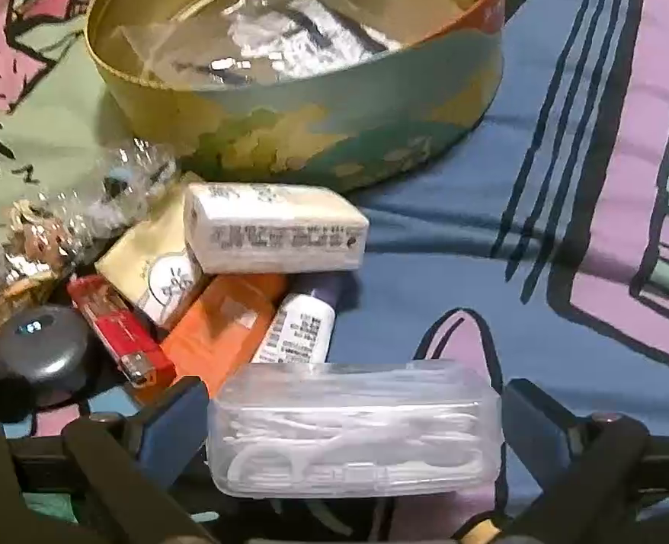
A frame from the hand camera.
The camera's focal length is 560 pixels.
The surface at x=319, y=314 or the surface at x=645, y=129, farther from camera?
The surface at x=645, y=129
How far is the surface at x=116, y=347 from where the picture was taken?
~262 mm
What depth does the camera see the surface at x=580, y=364 at?
~248 mm
In this image, which is closer: the surface at x=152, y=319 or the surface at x=420, y=511?
The surface at x=420, y=511
From where this photo was taken, how far away is the surface at x=520, y=216?
~284 mm
Estimate the distance that separates the surface at x=152, y=319 and the surface at x=580, y=364.
~208 mm
